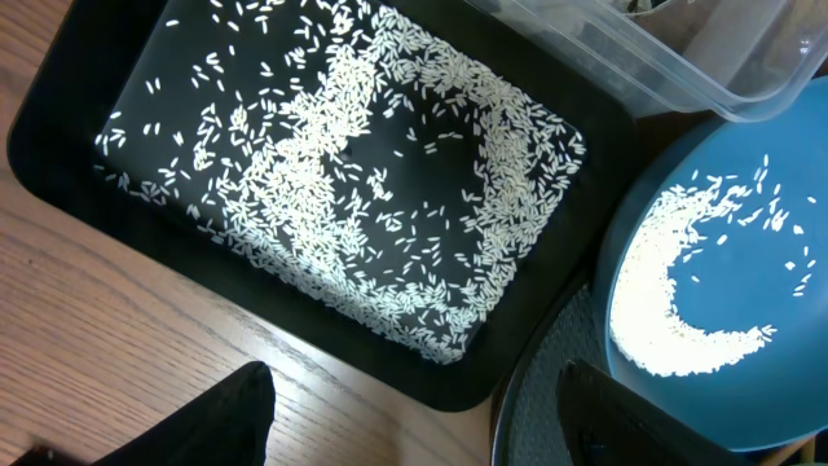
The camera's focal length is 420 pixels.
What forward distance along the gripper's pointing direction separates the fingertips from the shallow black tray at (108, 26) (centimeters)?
16.5 centimetres.
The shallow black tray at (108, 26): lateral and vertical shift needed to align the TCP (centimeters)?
15.7 centimetres to the left / 7.4 centimetres up.
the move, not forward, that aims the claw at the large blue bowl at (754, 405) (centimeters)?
21.8 centimetres to the right / 14.6 centimetres down.
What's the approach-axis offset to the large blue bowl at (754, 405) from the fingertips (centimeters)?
12.2 centimetres.
